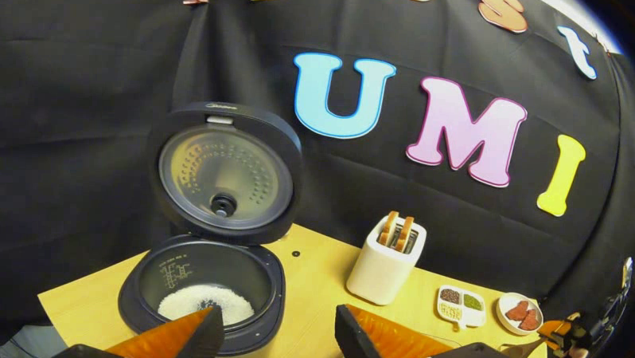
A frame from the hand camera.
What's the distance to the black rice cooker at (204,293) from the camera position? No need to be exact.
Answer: 39 centimetres.
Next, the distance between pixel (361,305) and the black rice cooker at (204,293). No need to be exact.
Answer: 35 centimetres.
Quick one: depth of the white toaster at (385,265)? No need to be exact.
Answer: 50 centimetres.
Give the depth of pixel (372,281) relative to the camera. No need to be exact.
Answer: 51 centimetres.
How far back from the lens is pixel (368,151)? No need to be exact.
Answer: 77 centimetres.
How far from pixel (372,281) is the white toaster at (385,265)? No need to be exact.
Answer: 6 centimetres.
